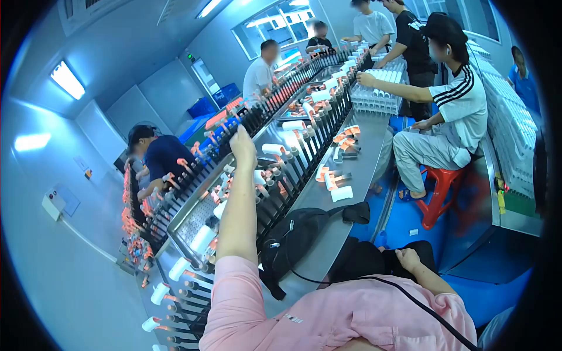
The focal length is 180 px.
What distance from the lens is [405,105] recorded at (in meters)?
1.467

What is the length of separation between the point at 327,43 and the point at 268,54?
0.952m

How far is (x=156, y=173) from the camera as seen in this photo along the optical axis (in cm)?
108.0

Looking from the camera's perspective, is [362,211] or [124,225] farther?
[124,225]

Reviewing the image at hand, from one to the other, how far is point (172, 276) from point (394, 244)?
4.173ft

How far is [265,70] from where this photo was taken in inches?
64.48

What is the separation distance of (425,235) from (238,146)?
1.356m

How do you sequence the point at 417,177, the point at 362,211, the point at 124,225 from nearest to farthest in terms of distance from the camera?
the point at 362,211
the point at 124,225
the point at 417,177

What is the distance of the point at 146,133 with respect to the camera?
5.060 ft

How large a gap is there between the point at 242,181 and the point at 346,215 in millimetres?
352

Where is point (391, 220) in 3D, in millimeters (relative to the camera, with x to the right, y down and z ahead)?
(921, 375, 1144)

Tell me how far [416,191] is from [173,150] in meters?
1.680

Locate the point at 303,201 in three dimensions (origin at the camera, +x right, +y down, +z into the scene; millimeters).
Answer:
(117, 113, 682)

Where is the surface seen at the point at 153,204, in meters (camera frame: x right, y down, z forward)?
(-1.024, 0.271, 1.266)

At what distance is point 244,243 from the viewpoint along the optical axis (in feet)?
1.092

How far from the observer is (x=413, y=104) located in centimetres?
107.9

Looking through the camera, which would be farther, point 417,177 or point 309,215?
point 417,177

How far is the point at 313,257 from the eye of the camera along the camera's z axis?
0.511 metres

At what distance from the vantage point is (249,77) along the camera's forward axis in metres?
1.651

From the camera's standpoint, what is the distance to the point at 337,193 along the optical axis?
60.6cm

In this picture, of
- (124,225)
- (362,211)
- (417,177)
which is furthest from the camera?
(417,177)

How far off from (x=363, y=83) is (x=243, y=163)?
2.588ft
